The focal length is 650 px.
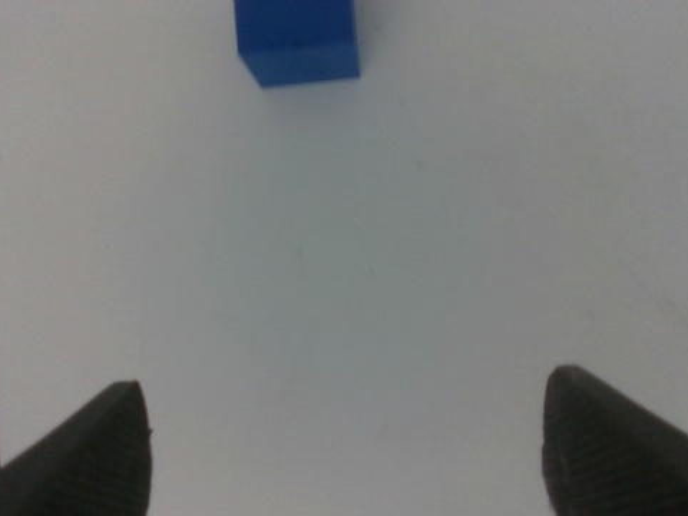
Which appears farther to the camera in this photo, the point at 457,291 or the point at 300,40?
the point at 457,291

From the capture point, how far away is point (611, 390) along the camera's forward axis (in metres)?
0.107

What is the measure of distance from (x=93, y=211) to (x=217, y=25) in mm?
116

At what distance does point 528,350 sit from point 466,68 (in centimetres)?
14.2

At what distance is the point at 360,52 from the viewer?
0.329 meters

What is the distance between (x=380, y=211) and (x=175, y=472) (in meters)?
0.170

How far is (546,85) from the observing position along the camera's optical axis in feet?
1.048

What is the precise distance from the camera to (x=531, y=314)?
1.036ft

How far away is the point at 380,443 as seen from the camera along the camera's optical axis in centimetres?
32.3

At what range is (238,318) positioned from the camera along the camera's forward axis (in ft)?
1.084

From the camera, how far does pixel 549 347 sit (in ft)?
1.033

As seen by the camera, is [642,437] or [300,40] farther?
[300,40]

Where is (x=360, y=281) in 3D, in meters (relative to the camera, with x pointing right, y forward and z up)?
(0.008, 0.325, -0.012)

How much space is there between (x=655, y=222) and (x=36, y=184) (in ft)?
1.022

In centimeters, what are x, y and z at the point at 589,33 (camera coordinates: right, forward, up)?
(11.9, 31.8, 10.9)

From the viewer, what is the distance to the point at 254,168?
0.332 m

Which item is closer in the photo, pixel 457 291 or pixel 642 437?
pixel 642 437
